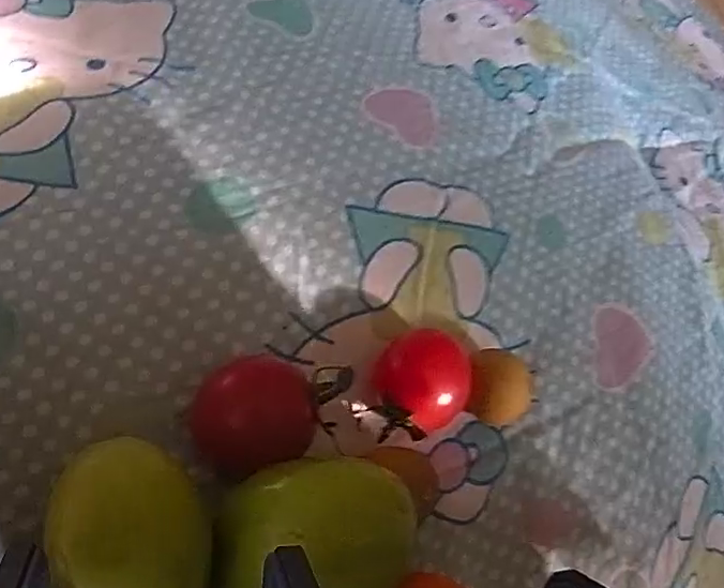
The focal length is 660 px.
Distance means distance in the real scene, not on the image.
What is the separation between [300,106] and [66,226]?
0.098 m

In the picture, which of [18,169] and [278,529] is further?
[18,169]

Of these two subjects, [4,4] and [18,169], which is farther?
[4,4]

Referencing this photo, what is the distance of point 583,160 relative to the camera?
0.290 metres

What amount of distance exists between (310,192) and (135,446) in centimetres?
10.9

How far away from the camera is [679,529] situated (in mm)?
220

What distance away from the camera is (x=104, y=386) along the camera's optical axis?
6.32 inches

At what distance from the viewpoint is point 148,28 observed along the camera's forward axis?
22.2 centimetres

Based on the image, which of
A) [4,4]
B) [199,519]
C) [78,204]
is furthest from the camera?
[4,4]

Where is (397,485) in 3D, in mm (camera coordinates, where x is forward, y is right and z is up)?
(144, 9, -42)

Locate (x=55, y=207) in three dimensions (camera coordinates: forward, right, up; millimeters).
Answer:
(175, -86, 27)

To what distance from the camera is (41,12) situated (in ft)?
0.677

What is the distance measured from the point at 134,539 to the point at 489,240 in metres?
0.166

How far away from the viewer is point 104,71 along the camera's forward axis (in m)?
0.205

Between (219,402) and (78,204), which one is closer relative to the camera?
(219,402)

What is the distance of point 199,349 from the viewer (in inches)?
6.97

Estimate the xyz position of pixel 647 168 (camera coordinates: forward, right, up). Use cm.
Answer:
(32.0, 15.2, 6.7)

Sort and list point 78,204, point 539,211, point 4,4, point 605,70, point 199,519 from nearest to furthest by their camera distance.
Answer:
point 199,519
point 78,204
point 4,4
point 539,211
point 605,70

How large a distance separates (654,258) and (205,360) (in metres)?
0.206

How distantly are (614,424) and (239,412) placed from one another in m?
0.143

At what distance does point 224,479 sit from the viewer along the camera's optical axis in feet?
0.528

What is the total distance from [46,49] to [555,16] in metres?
0.274

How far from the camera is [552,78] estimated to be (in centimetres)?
31.0
